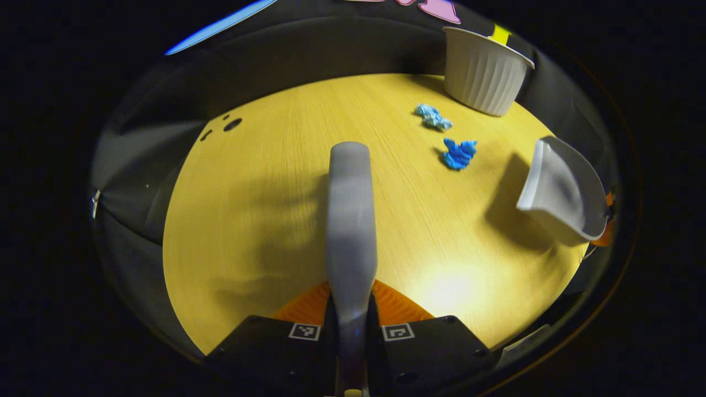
depth from camera for the point at column 359, row 118
[m] Round it.
0.28
depth from camera for the point at column 290, row 236
[m] Round it.
0.18
depth from camera for the point at column 359, row 299
[m] Round it.
0.10
depth from camera for the point at column 399, row 224
[m] Round it.
0.19
depth from camera for the point at column 404, row 280
[m] Round it.
0.16
depth from camera for the point at column 317, row 298
[m] Round it.
0.11
I want to know how far the point at column 480, row 272 is from the camera. [m] Round it.
0.15
